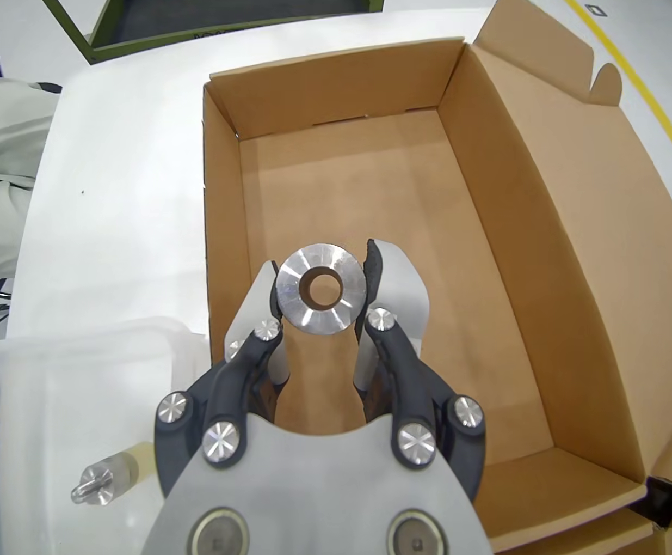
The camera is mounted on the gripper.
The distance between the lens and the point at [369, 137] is 24.7 centimetres.
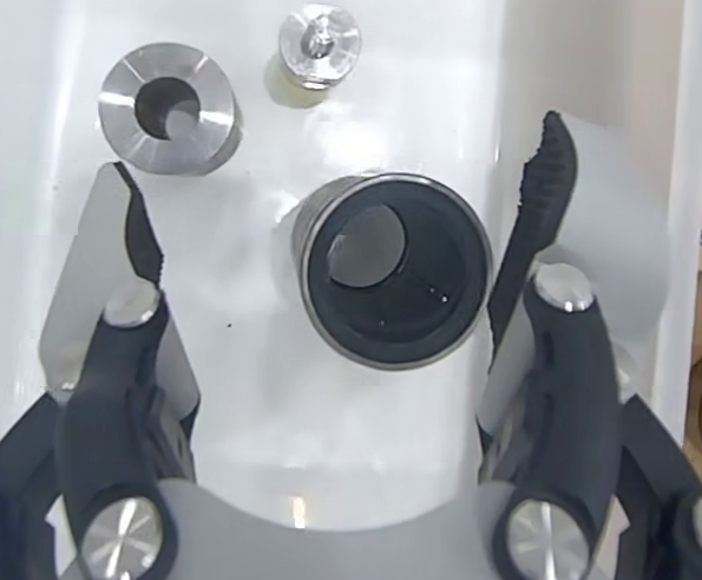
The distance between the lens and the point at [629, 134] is 14.3 centimetres.
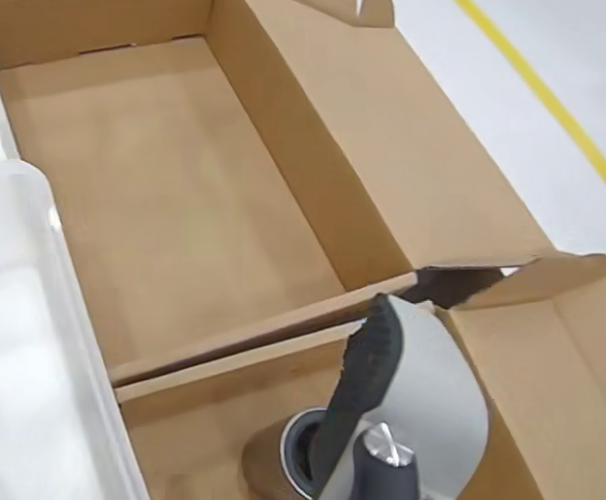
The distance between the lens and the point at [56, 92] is 38.4 centimetres.
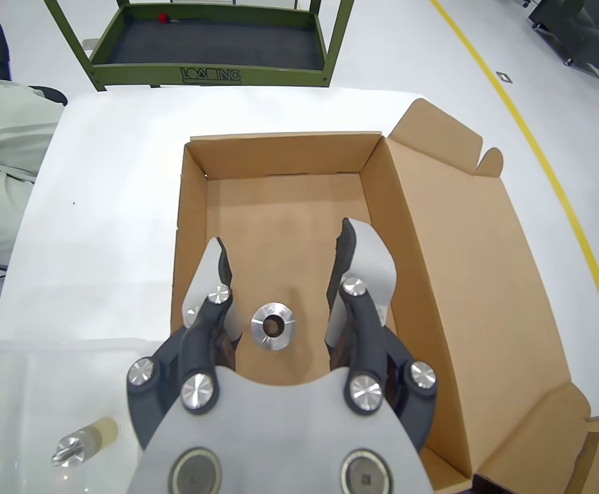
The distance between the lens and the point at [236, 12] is 70.2 centimetres.
